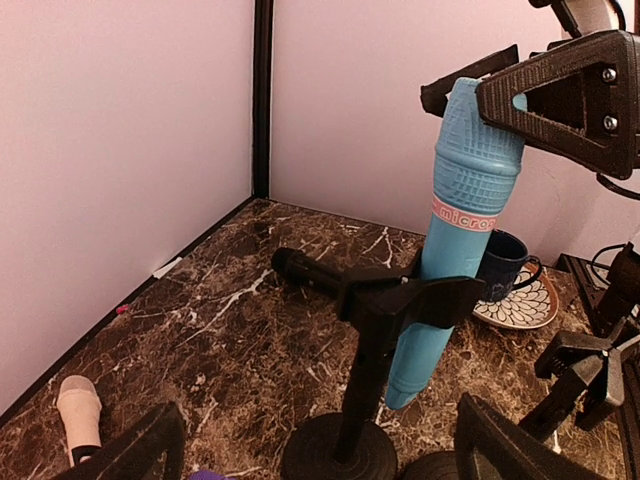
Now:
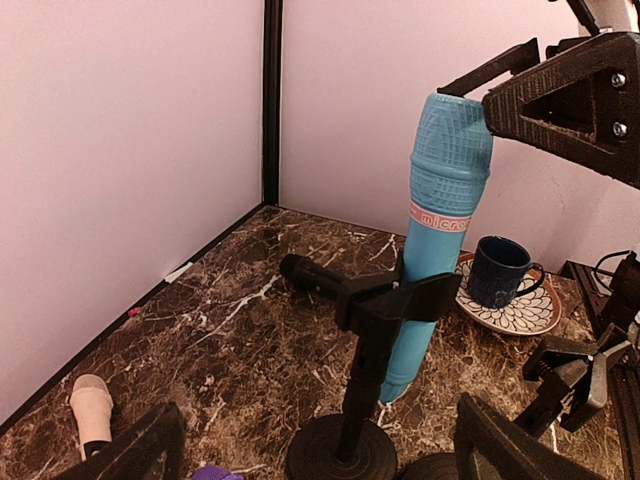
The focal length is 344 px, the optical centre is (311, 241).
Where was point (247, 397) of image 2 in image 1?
[240, 396]
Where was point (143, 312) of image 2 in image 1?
[131, 309]
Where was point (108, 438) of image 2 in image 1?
[97, 442]
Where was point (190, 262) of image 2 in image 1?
[179, 257]
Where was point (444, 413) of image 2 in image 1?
[443, 410]
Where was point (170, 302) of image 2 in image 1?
[159, 298]
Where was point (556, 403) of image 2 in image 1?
[570, 401]
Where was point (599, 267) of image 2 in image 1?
[595, 260]
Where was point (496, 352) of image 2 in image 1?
[494, 346]
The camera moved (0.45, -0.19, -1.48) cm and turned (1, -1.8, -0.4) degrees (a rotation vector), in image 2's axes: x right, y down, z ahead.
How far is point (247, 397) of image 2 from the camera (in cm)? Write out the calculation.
In image 1: (240, 396)
Lens distortion: too large to triangulate
Depth by eye ~ 35.7 cm
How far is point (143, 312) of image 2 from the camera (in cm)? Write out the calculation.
In image 1: (131, 309)
Lens distortion: too large to triangulate
Depth by eye ~ 45.9 cm
